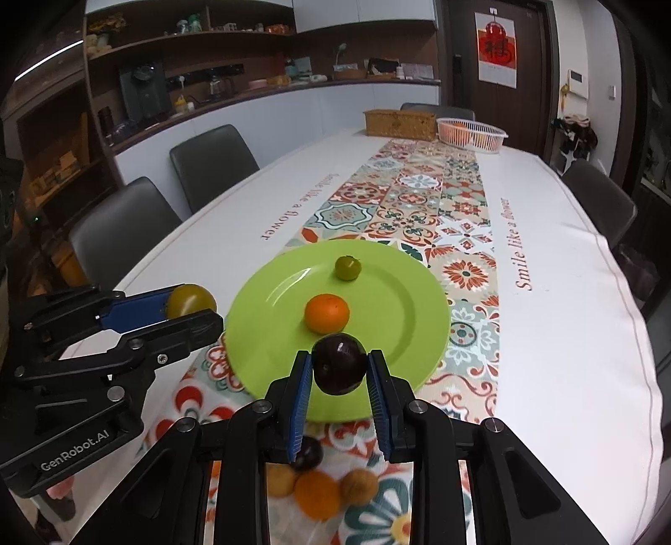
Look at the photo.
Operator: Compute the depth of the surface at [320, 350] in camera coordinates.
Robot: 115 mm
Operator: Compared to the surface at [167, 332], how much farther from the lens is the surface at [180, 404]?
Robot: 110 mm
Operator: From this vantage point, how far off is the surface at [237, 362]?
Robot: 214 mm
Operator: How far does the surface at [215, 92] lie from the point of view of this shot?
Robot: 1114 mm
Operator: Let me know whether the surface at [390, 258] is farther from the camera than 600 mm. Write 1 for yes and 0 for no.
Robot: 0
